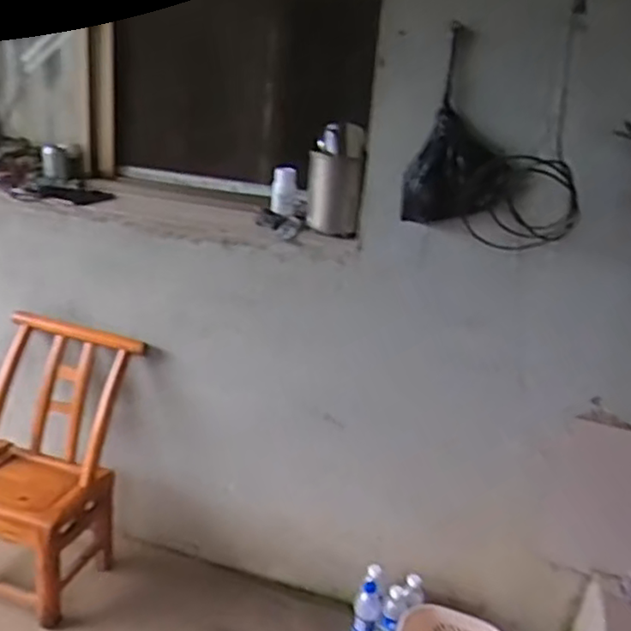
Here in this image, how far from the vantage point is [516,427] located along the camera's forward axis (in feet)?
5.55

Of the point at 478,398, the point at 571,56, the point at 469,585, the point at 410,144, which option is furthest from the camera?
the point at 469,585

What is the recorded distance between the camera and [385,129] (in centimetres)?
154.4

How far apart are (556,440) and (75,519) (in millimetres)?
1300

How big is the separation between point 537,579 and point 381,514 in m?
0.46

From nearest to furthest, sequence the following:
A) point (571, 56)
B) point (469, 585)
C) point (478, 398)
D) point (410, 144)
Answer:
point (571, 56)
point (410, 144)
point (478, 398)
point (469, 585)

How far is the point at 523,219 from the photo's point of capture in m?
1.41

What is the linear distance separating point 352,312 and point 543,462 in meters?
0.64

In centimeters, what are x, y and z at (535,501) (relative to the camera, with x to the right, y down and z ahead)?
(57.9, 49.1, 173.0)

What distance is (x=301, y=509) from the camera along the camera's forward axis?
194.8 centimetres

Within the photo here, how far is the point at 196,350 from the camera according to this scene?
1.85m

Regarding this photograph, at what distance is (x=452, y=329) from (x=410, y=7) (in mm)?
747

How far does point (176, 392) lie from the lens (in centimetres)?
190.9

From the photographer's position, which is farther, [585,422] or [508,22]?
[585,422]

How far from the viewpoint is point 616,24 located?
1181mm

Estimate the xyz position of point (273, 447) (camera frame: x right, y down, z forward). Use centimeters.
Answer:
(-12.4, 38.5, 192.0)

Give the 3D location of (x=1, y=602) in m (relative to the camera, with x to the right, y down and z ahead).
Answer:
(-0.833, 0.760, 1.742)

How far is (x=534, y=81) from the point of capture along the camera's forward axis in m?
1.34

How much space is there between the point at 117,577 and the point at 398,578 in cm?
82.4

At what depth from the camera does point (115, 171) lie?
2.05 meters

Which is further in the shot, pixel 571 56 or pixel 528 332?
pixel 528 332

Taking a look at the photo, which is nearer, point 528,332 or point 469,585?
point 528,332

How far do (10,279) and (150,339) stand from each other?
1.552ft
